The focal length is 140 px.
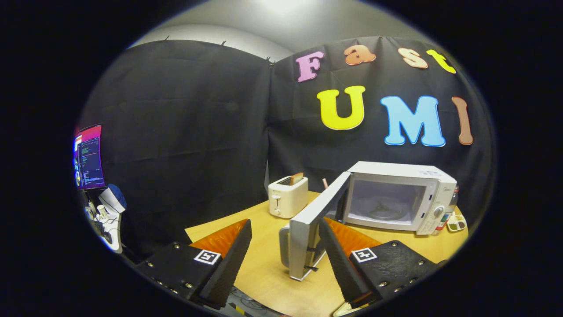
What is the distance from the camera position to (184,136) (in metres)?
0.675

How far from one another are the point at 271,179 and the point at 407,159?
99.2cm

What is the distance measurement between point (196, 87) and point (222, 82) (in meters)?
0.195

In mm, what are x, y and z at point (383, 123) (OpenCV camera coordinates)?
(516, -248, 602)

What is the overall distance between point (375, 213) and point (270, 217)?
17.16 inches

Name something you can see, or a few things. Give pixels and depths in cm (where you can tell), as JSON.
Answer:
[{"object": "white stand", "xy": [112, 216]}, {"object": "slice", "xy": [297, 177], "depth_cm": 62.9}, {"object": "small paint palette", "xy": [456, 223]}]

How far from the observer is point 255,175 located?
1.063 m

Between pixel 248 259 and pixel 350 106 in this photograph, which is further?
pixel 350 106

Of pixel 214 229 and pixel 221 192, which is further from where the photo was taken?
pixel 221 192

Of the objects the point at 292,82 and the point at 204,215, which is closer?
the point at 204,215

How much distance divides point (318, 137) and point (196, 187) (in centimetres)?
84.3

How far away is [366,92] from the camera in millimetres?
635

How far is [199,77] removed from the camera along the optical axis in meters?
0.646

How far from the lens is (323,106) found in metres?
0.831

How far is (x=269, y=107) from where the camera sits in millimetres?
1098

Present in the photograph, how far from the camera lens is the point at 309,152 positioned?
3.063 ft

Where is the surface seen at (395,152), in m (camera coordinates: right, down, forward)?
(0.563, -0.068, 0.580)

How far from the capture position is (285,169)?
106.9 centimetres
